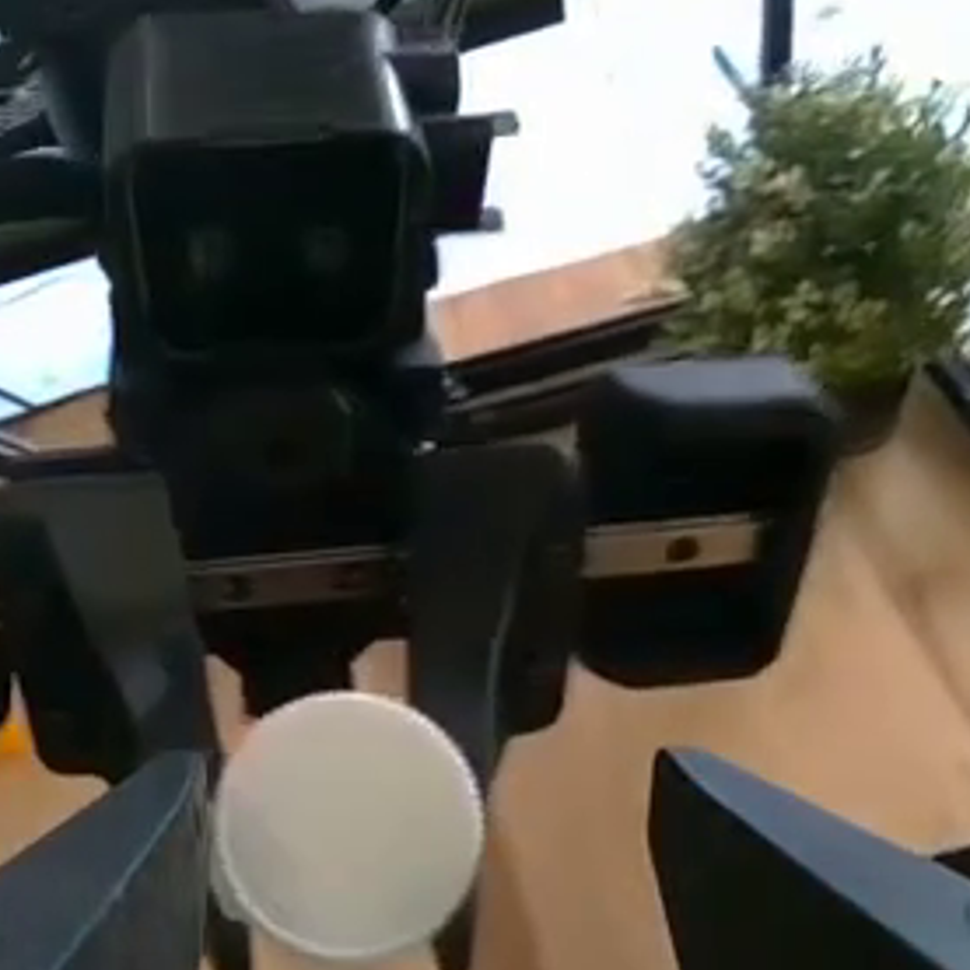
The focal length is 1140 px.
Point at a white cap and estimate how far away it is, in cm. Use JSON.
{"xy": [344, 849], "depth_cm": 11.3}
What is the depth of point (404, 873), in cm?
11.1
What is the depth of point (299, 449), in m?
0.193
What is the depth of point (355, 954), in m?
0.108
